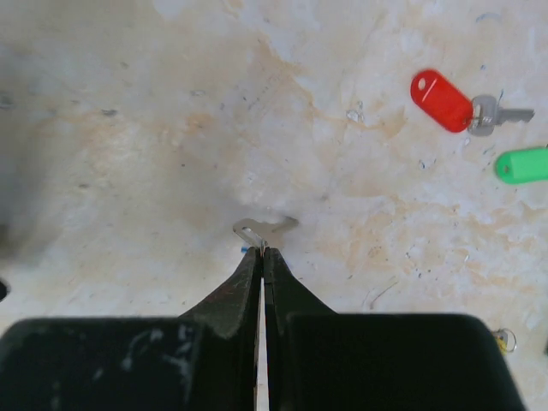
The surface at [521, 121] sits 8.7 in from the camera.
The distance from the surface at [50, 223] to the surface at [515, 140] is 11.2 in.
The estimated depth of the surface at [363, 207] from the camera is 8.1 in.
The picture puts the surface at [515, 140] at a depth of 8.9 in.
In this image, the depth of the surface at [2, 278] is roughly 6.3 in.
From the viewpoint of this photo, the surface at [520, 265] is 10.1 in away.
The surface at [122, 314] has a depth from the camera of 7.2 in.
